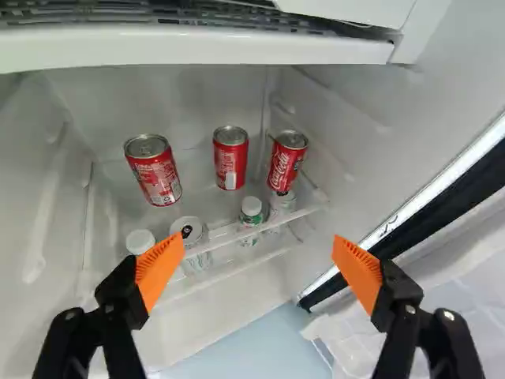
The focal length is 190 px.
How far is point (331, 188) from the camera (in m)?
0.349
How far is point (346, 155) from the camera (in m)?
0.298
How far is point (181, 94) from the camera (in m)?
0.358
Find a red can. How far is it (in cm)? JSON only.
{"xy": [147, 151], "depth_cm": 24.6}
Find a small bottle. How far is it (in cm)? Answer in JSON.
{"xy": [251, 216], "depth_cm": 38.6}
